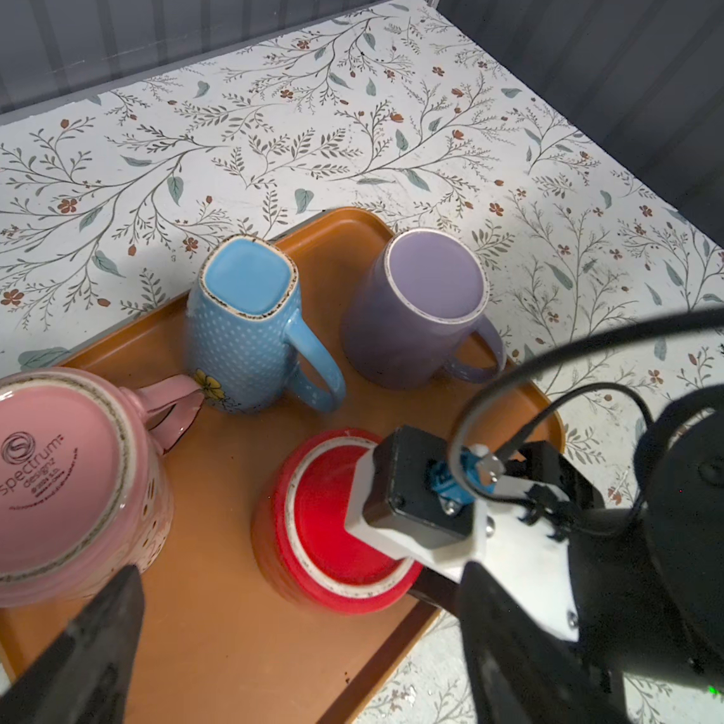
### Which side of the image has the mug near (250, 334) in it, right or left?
left

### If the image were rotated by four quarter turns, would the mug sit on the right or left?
left

